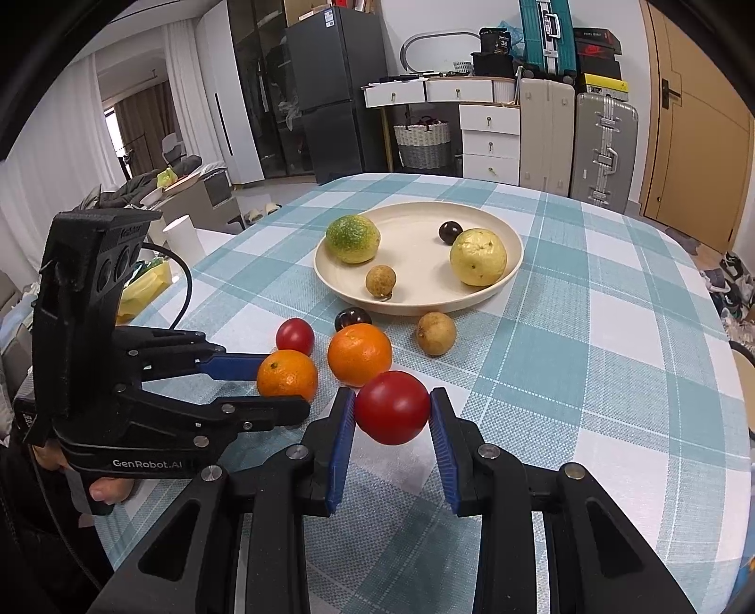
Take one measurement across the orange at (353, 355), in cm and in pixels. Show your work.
Real size ≈ 4.1 cm
Endpoints: (331, 370), (386, 336)
Size in the image = √((386 - 331)² + (370 - 336)²) = 65 px
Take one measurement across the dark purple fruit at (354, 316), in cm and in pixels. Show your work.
Real size ≈ 2.5 cm
Endpoints: (334, 321), (368, 313)
Size in the image = √((368 - 334)² + (321 - 313)²) = 35 px
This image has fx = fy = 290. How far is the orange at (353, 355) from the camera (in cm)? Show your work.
Distance from the camera = focal length · real size / size in the image = 290 · 4.1 / 65 = 18.3 cm
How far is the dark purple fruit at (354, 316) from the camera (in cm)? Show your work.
Distance from the camera = focal length · real size / size in the image = 290 · 2.5 / 35 = 20.7 cm
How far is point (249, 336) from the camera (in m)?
0.242
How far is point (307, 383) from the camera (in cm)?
17.0
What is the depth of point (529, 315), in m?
0.216
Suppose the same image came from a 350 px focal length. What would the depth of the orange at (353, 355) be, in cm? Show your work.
Distance from the camera = focal length · real size / size in the image = 350 · 4.1 / 65 = 22.1 cm
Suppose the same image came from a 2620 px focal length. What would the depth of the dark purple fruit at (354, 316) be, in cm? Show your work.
Distance from the camera = focal length · real size / size in the image = 2620 · 2.5 / 35 = 187.1 cm
